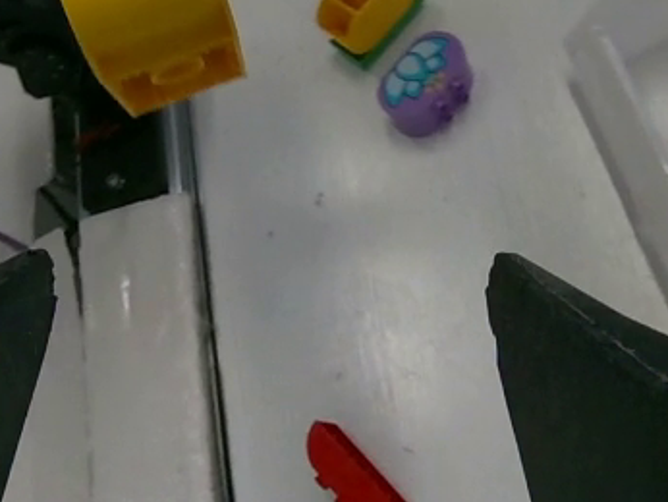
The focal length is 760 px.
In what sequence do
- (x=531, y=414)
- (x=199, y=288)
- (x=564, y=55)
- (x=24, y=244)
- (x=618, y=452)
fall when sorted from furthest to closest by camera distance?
(x=24, y=244), (x=199, y=288), (x=564, y=55), (x=531, y=414), (x=618, y=452)

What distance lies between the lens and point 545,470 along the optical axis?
0.397ft

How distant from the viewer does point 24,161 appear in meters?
0.61

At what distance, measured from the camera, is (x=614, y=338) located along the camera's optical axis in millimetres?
101

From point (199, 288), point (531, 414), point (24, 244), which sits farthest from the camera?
point (24, 244)

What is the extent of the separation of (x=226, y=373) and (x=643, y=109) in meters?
0.29

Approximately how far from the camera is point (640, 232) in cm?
42.5

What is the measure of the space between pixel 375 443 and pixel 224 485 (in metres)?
0.10

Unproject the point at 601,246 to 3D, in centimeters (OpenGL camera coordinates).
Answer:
(14.8, 0.3, -43.0)

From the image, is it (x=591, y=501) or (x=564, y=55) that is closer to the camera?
(x=591, y=501)

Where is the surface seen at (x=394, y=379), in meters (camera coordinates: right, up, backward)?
(0.035, -0.073, -0.451)

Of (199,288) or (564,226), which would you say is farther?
(199,288)

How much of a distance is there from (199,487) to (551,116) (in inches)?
12.16

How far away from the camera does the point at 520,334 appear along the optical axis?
0.435ft

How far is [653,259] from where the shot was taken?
16.50 inches

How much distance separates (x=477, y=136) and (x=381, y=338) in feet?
0.45

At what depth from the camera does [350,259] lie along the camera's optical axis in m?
0.48

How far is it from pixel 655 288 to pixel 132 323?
32.7cm

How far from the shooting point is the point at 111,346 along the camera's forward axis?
51.9 cm

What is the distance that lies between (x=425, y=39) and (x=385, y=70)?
4.7cm

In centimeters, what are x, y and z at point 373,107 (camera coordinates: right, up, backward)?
(2.6, 9.6, -50.1)

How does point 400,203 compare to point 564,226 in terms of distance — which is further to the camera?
point 400,203

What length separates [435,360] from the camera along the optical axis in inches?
17.55
